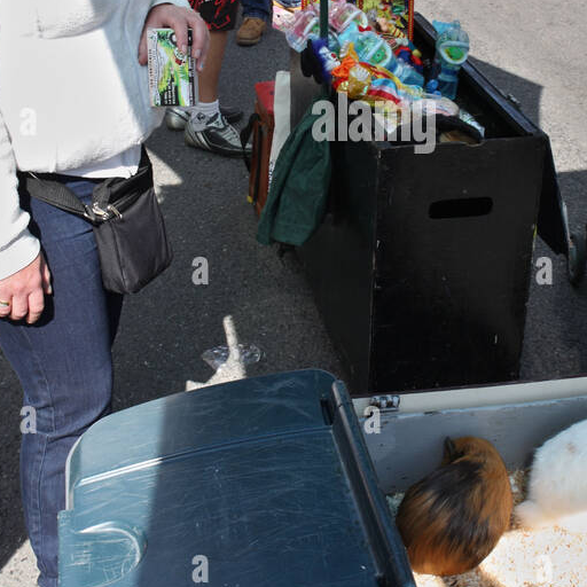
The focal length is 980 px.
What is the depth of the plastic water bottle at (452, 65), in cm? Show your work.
Edges: (454, 20), (449, 99)
True span ≈ 27.0 cm
Span in pixels = √((454 − 449)² + (99 − 20)²) = 79 px
Distance = focal length × true span ÷ span in pixels = 980 × 27.0 ÷ 79 = 334.9 cm
